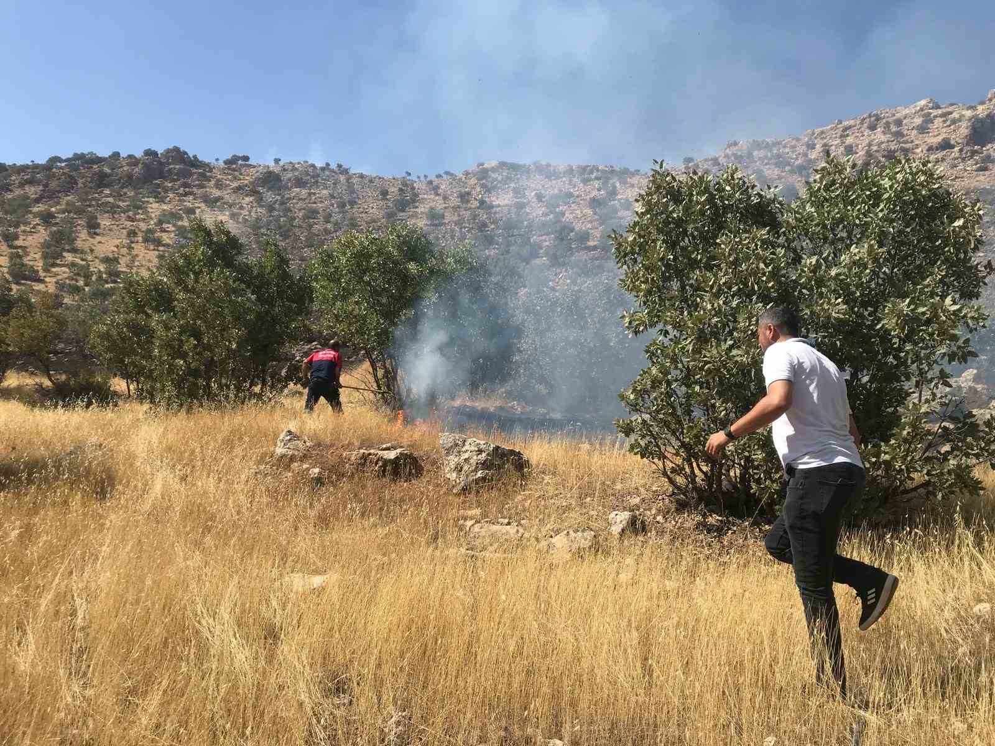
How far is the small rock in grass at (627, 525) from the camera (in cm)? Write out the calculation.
Edges: (608, 523), (646, 523)
Actual size ≈ 35.1 cm
Apparent size = 646 − 608 = 38 px
Focal length ≈ 570 px
Distance = focal length × actual size / apparent size = 570 × 35.1 / 38 = 526.5 cm
